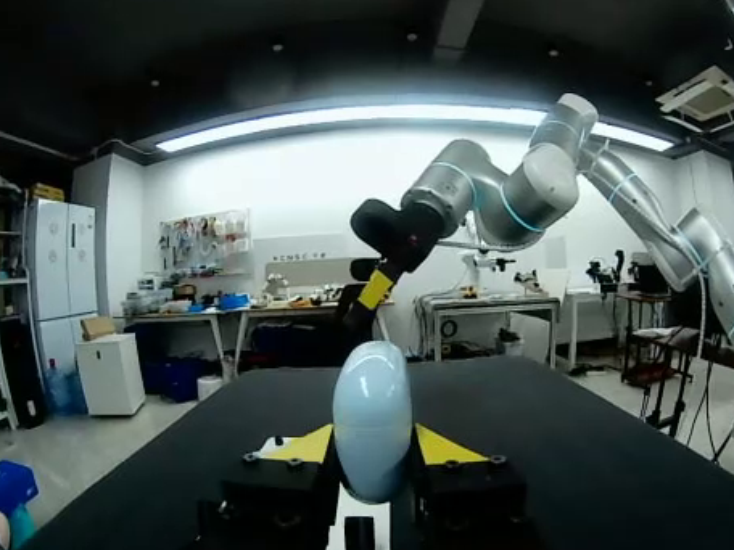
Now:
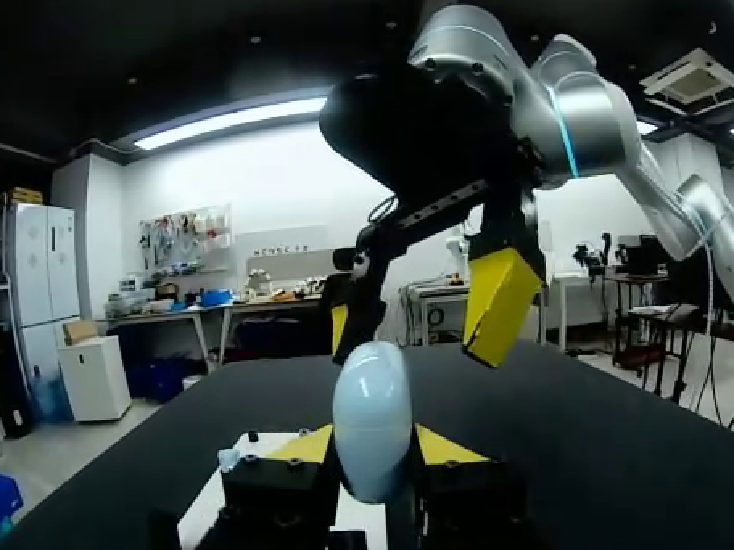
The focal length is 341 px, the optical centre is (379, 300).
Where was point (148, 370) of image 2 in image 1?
[164, 369]
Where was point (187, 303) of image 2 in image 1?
[205, 304]
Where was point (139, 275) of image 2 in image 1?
[157, 275]
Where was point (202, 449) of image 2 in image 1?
[232, 450]
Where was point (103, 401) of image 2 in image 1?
[118, 396]
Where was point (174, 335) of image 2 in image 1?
[190, 335]
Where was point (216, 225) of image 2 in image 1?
[235, 230]
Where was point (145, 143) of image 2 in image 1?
[166, 146]
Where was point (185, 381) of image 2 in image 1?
[200, 381]
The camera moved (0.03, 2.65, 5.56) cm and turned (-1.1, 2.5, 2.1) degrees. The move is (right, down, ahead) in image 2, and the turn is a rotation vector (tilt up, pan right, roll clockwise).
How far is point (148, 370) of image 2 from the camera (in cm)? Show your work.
Match in image 1: (164, 369)
Lens distortion: too large to triangulate
Estimated depth ≈ 235.3 cm
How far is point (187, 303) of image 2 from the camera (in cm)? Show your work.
Match in image 1: (205, 304)
Lens distortion: too large to triangulate
Estimated depth ≈ 278.3 cm
